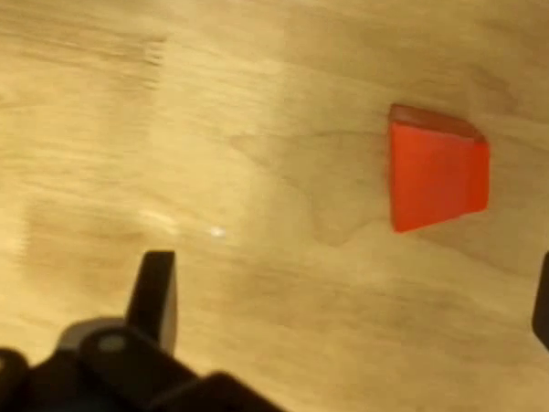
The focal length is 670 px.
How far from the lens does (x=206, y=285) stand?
30.5 centimetres

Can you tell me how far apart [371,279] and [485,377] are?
0.227 feet

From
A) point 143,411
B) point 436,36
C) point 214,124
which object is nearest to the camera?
point 143,411

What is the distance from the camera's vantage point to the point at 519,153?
0.269 meters

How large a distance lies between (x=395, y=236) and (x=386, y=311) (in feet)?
0.119

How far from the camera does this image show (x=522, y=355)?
0.297 metres

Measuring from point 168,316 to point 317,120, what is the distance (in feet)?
0.513

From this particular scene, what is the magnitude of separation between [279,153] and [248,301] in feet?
0.234

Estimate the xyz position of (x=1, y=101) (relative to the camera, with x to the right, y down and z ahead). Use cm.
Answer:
(-11.9, -4.5, 28.7)

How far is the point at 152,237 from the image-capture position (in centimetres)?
30.0

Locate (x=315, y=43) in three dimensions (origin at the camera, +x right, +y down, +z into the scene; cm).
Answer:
(1.6, -6.3, 26.4)

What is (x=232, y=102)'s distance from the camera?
0.904 feet

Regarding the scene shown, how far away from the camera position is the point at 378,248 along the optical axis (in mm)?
289

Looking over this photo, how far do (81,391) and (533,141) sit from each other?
0.214 metres

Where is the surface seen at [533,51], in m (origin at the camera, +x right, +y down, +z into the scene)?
(0.096, -0.057, 0.256)

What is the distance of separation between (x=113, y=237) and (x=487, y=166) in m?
0.164

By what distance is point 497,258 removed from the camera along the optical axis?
0.284 meters

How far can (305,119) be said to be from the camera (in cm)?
27.4

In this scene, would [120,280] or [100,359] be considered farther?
[120,280]

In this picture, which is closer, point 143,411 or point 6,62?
point 143,411

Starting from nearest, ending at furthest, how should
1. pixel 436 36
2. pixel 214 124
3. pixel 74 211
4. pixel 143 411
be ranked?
pixel 143 411 → pixel 436 36 → pixel 214 124 → pixel 74 211

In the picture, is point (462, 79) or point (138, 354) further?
point (462, 79)

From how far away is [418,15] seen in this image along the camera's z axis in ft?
0.840
